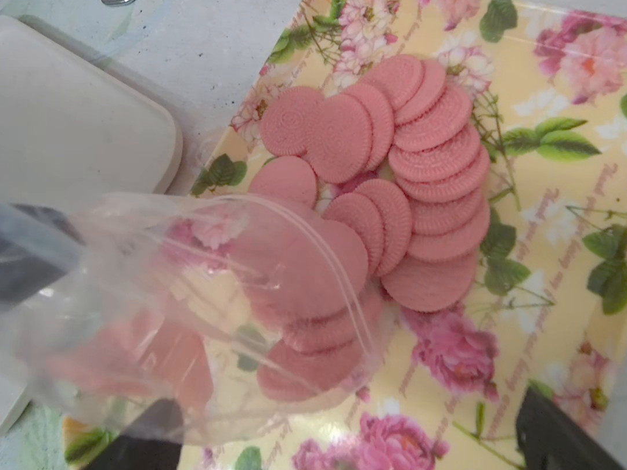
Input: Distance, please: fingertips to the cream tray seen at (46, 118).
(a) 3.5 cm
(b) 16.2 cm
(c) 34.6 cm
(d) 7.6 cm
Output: c
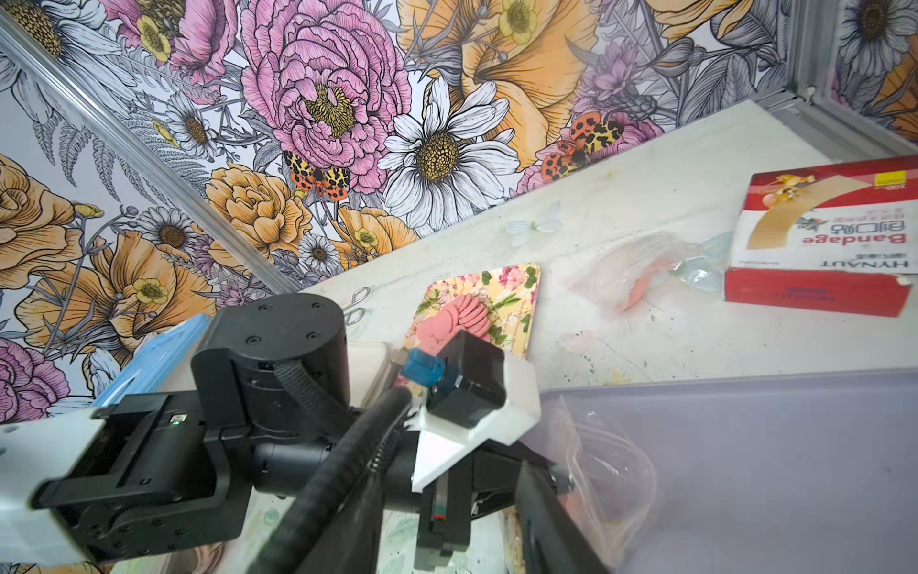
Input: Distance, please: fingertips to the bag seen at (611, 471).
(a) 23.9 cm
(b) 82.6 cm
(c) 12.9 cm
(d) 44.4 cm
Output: a
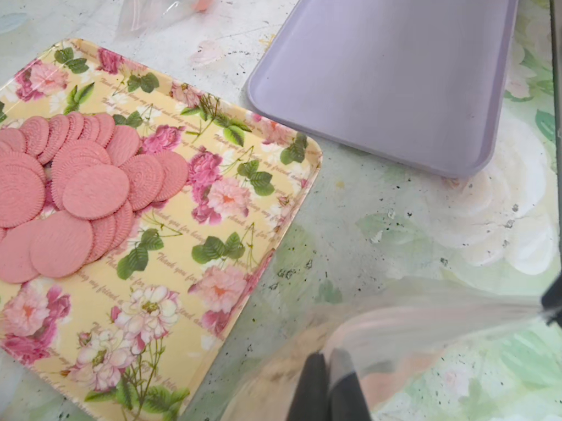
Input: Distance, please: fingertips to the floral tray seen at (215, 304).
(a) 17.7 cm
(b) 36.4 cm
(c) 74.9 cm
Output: a
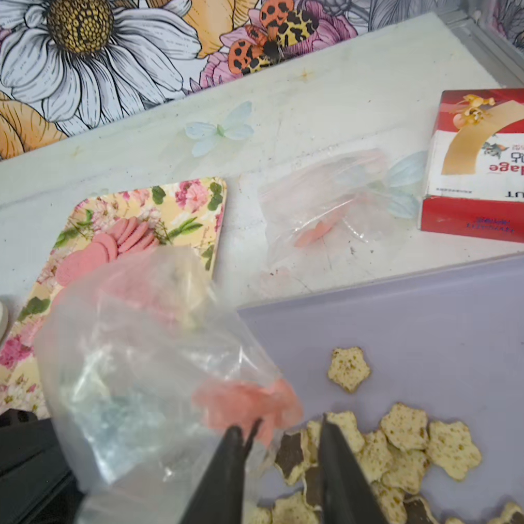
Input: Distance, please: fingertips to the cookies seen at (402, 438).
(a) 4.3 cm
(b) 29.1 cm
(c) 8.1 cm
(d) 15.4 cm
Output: d
